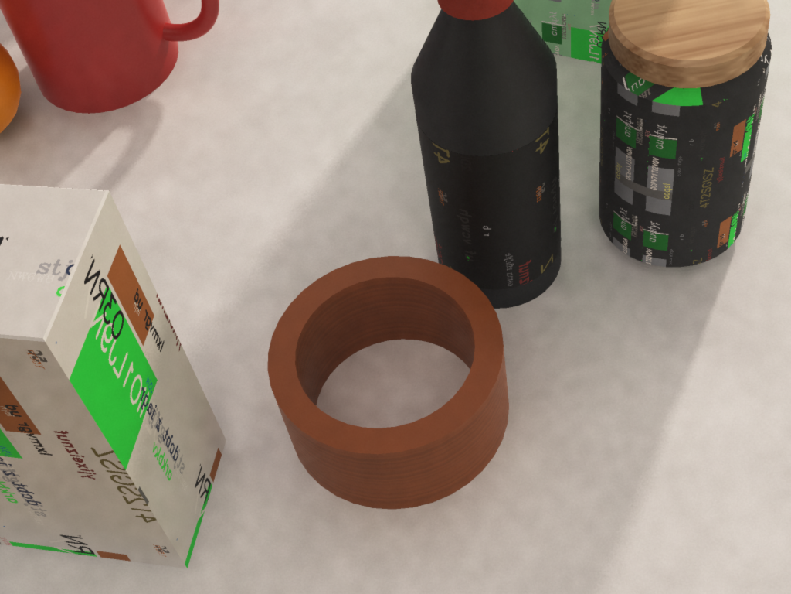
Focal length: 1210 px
depth of the jar at [680, 124]
Give it in cm. Roughly is fine. Tell me briefly.
=> Depth: 49 centimetres.
Checking: how far is the surface at [35, 49] from my camera right now? Give it in cm. Roughly is fine. Tell me briefly.
=> 66 centimetres, roughly.
Checking: how far is the jar at [680, 124] from the surface at [535, 463]? Give it in cm. Roughly is fine. Tell me briefly.
=> I'd say 15 centimetres.
